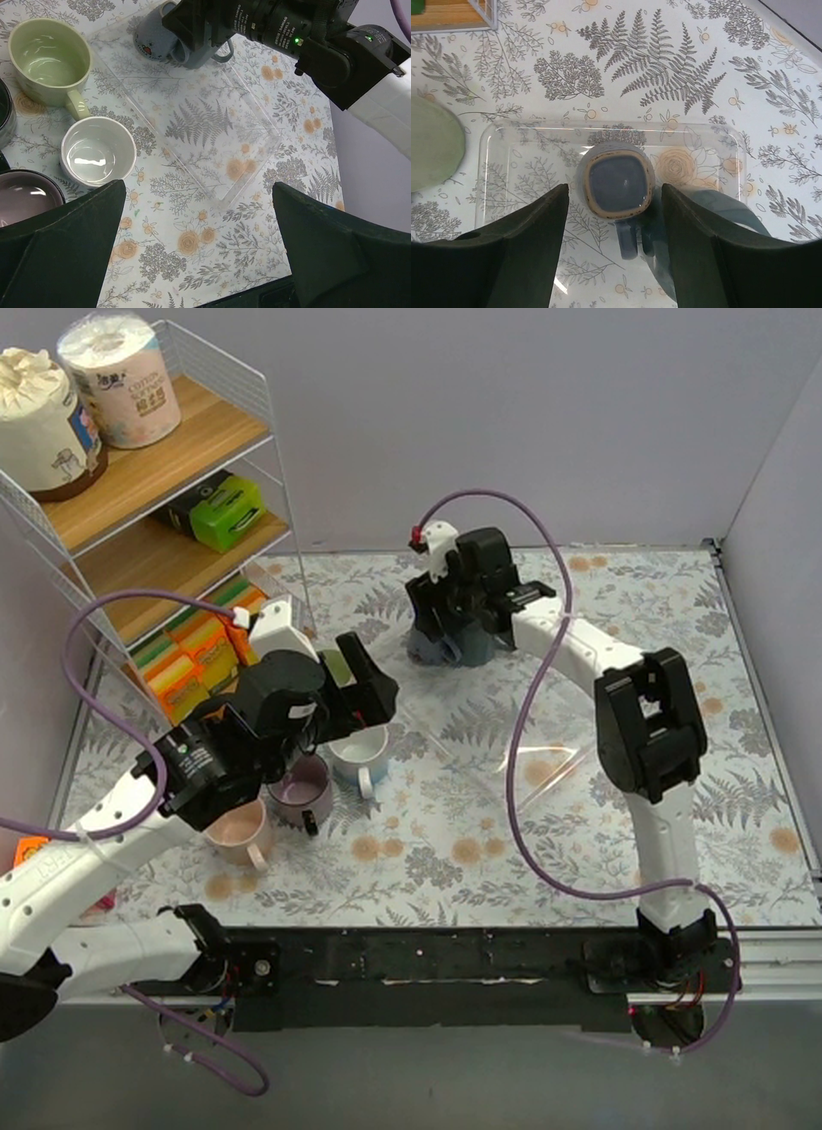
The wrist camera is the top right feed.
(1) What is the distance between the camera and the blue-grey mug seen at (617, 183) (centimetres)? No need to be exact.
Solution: 16 centimetres
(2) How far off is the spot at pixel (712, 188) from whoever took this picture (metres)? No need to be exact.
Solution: 0.25 metres
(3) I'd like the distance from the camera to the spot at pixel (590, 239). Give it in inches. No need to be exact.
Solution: 9 inches
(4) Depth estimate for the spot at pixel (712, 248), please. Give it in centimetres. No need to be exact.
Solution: 7 centimetres
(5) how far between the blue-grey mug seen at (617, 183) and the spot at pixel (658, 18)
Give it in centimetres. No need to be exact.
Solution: 20 centimetres
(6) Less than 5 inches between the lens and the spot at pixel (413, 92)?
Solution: nope
